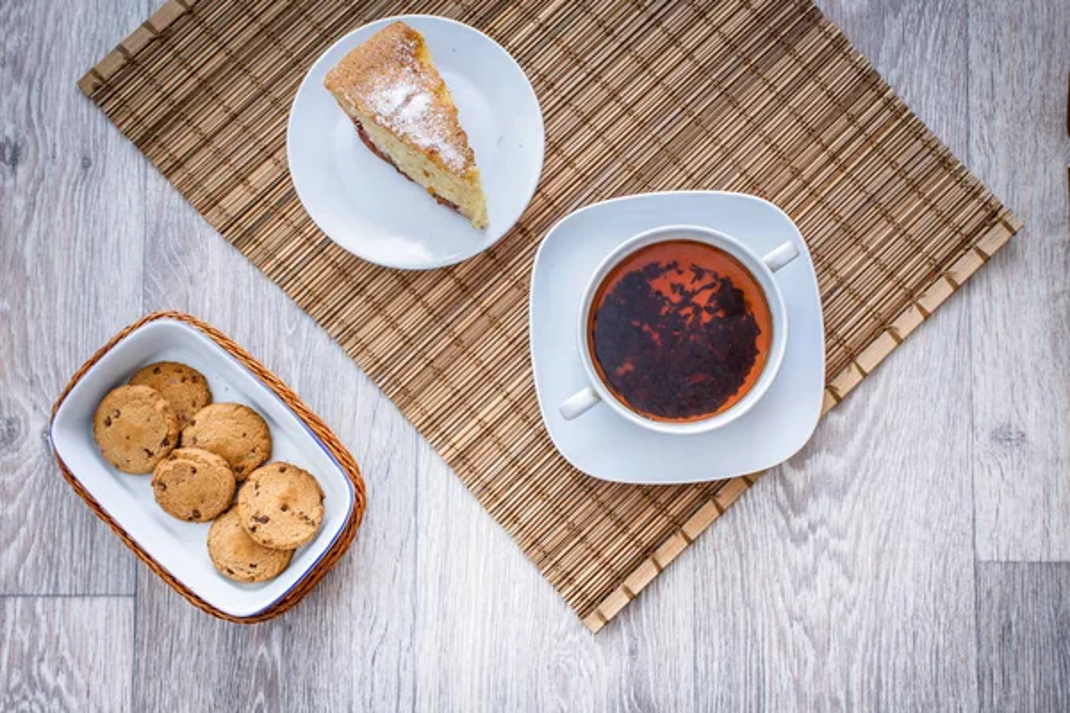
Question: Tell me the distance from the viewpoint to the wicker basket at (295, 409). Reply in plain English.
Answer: Around 85.9 centimeters.

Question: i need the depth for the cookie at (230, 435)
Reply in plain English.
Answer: Its depth is about 86.9 centimeters.

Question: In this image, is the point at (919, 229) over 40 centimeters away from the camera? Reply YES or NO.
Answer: YES

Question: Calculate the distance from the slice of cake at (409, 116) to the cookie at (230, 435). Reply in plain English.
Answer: They're about 21.1 centimeters apart.

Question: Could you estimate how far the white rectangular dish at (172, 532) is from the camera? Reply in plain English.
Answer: Approximately 87.9 centimeters.

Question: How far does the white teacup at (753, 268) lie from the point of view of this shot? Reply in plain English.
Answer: The camera is 78.5 centimeters from the white teacup at (753, 268).

